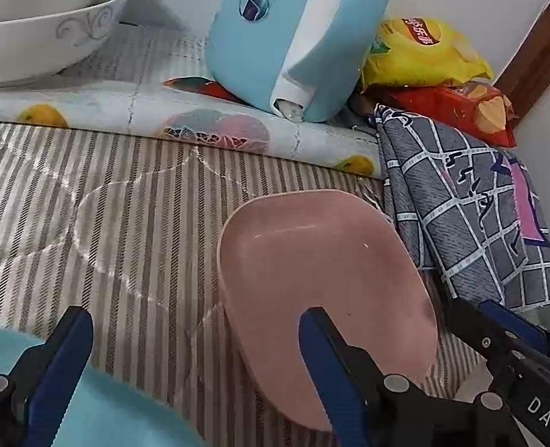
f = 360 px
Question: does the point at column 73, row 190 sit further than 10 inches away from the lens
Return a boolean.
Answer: false

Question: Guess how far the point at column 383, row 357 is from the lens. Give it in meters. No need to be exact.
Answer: about 0.23 meters

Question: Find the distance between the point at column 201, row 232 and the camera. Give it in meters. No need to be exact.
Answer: about 0.22 meters

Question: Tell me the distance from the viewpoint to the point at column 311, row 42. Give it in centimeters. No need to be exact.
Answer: about 22 centimeters

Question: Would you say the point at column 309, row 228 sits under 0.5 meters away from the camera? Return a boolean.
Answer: true

